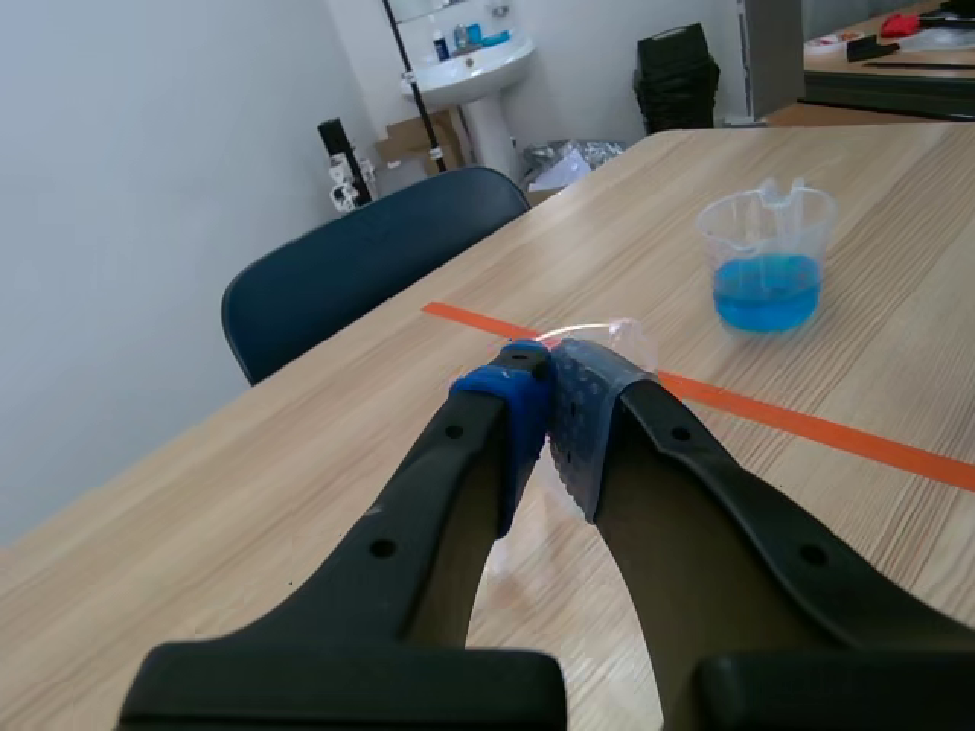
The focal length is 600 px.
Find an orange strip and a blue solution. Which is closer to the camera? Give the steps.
Orange strip: pixel (899, 456), depth ≈ 33.9 cm
Blue solution: pixel (767, 293), depth ≈ 43.4 cm
Compare the depths: 33.9 < 43.4
Closer to the camera: orange strip
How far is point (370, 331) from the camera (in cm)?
65.9
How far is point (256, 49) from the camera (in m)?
1.759
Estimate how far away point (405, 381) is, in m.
0.555
